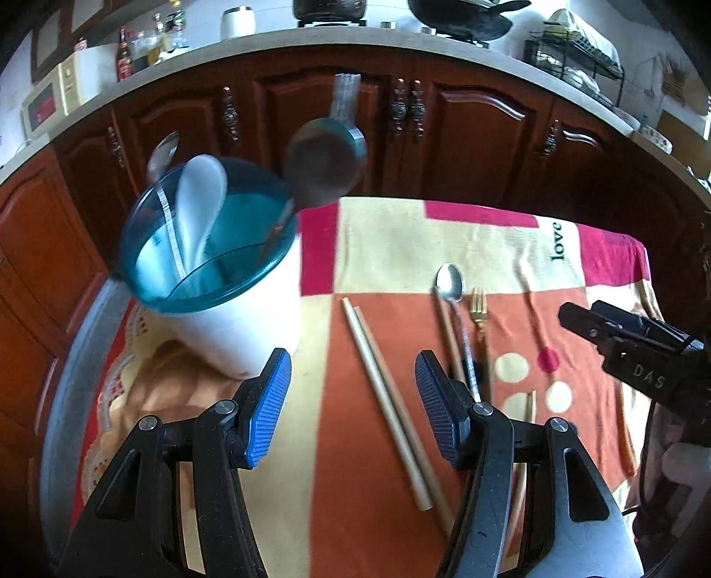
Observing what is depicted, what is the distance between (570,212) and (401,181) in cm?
63.7

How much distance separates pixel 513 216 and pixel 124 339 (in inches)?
19.35

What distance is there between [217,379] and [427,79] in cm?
67.5

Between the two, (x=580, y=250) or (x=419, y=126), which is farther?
(x=419, y=126)

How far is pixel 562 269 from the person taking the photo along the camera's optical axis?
28.6 centimetres

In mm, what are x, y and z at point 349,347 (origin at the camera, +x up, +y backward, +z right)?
(-49, -235, -2)

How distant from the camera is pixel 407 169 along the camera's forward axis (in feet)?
2.142

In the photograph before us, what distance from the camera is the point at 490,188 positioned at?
26.83 inches

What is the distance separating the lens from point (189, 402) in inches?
7.50

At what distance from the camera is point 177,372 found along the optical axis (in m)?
0.208

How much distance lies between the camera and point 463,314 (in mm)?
260

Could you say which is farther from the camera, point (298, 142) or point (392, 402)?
point (392, 402)

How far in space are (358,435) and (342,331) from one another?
0.096 m

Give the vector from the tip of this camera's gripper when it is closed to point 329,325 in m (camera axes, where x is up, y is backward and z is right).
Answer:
(0.003, -0.119, -0.021)

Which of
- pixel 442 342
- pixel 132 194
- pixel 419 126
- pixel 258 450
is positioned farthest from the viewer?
pixel 132 194

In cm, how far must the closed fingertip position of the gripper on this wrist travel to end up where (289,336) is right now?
8.9

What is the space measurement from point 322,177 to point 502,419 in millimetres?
123

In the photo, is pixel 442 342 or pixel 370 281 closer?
pixel 442 342

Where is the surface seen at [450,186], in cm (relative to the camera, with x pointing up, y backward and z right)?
(28.9, -68.4, 27.3)

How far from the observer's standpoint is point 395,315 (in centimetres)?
25.8

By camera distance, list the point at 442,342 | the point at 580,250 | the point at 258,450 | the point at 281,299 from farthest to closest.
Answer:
the point at 580,250 → the point at 442,342 → the point at 281,299 → the point at 258,450

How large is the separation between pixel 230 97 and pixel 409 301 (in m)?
0.617

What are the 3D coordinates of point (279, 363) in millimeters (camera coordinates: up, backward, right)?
(-29, -104, -29)

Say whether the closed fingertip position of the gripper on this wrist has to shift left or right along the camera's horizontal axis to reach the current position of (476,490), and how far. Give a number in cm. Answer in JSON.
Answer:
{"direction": "right", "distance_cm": 2.8}

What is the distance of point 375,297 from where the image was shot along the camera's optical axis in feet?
0.882

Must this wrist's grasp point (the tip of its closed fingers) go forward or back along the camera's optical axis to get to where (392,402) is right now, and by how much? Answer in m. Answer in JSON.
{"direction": "forward", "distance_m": 0.069}

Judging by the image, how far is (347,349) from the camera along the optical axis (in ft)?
0.768
